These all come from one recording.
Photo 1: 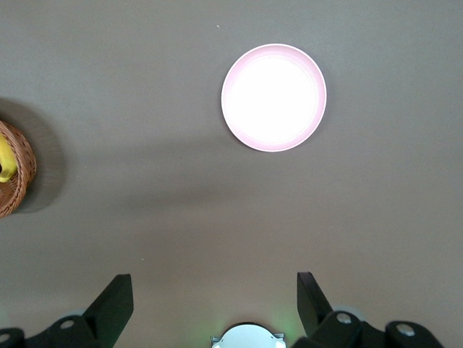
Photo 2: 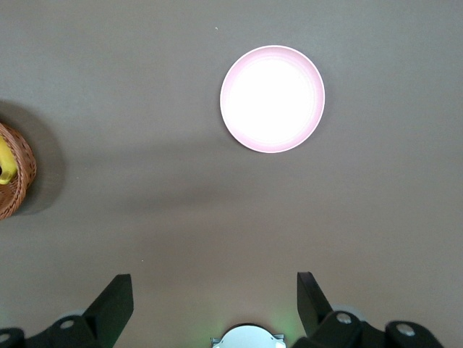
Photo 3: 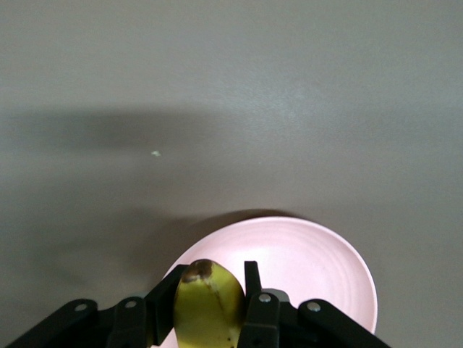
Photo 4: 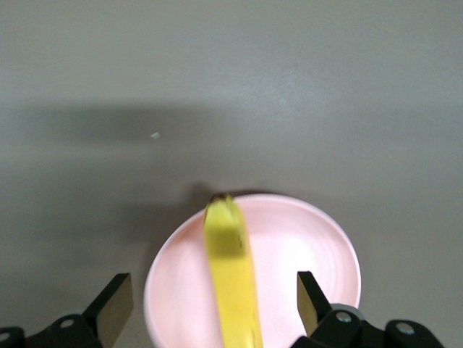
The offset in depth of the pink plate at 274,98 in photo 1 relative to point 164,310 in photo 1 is -0.144 metres.
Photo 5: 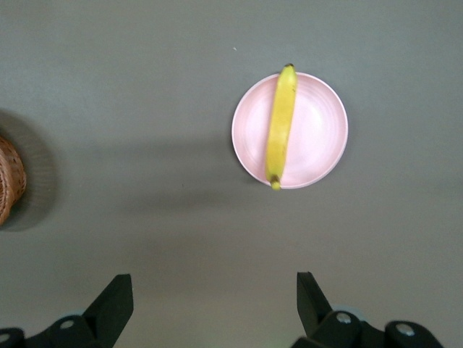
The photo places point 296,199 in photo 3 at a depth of 0.237 metres.
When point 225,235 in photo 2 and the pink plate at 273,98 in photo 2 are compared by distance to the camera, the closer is the pink plate at 273,98 in photo 2.
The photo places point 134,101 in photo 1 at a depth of 0.555 metres.
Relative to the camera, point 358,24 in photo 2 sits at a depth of 0.506 metres.
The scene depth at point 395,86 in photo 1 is 0.528 metres.
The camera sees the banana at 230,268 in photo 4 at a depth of 0.243 metres.
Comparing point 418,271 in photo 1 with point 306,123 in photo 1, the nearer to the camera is point 306,123 in photo 1.
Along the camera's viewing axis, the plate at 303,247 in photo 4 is 0.261 metres out.
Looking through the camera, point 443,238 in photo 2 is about 0.603 metres away.
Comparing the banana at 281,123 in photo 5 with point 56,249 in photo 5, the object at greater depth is point 56,249 in photo 5.
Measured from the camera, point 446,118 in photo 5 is 0.476 metres away.
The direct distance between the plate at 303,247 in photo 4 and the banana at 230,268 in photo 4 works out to 0.072 metres.
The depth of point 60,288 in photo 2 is 0.674 metres.
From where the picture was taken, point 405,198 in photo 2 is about 0.585 metres away.
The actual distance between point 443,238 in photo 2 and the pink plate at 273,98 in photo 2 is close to 0.480 metres.
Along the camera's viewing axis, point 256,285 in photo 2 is 0.651 metres out.
